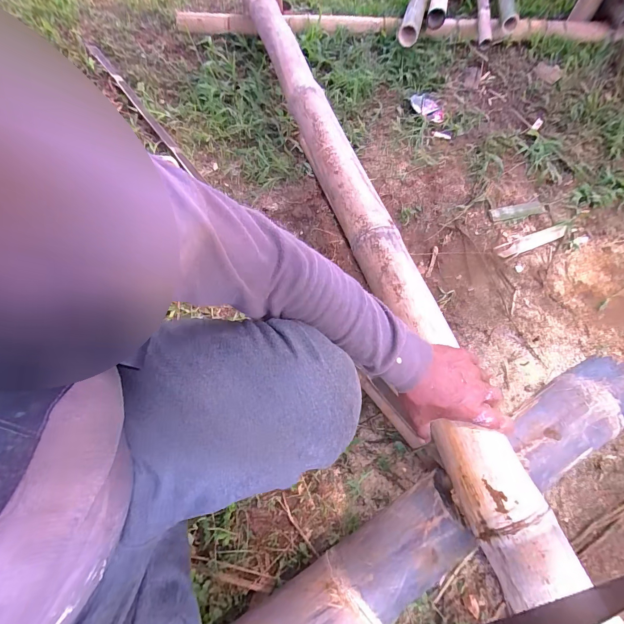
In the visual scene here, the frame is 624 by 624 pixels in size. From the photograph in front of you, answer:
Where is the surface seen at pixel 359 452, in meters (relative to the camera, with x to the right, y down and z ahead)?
(0.085, 0.248, 0.585)

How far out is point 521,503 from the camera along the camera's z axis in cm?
35.2

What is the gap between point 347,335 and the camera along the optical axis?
354mm

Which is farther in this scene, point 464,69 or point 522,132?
point 464,69

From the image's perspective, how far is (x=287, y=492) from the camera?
0.560m

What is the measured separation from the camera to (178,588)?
15.20 inches

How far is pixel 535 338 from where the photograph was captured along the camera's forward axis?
698 mm

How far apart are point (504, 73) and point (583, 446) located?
1.283 metres

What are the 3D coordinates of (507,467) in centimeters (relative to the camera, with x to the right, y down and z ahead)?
(22.1, 17.5, 37.3)

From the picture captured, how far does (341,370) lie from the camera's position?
0.295m

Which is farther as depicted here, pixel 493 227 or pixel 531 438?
pixel 493 227

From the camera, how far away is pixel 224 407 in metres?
0.273

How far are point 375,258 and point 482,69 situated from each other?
3.654 feet

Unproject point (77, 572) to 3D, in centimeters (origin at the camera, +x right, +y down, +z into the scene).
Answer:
(-18.3, 20.4, 25.9)

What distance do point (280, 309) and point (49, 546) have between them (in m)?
0.237

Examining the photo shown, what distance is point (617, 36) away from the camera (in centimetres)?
120.1

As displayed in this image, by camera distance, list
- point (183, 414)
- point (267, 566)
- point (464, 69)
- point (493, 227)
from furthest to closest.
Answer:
point (464, 69)
point (493, 227)
point (267, 566)
point (183, 414)

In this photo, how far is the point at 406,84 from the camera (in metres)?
1.100

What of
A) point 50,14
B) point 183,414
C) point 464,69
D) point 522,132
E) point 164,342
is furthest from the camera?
point 50,14

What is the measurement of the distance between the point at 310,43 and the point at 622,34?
3.731 feet

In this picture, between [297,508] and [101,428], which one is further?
[297,508]

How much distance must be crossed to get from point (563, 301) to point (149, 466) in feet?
2.776

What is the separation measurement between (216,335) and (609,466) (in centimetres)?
71.0
